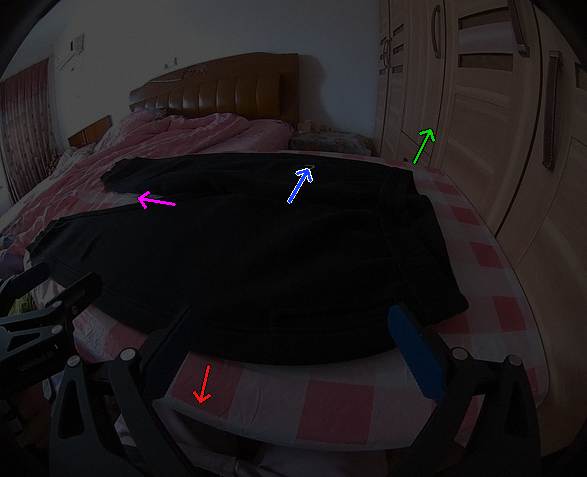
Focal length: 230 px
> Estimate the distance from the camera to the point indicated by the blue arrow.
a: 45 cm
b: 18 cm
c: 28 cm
a
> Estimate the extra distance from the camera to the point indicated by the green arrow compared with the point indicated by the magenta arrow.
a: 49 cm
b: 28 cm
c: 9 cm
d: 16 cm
d
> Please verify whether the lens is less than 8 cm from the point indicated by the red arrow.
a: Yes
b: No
b
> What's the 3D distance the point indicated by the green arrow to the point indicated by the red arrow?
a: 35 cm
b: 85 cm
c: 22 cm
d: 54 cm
b
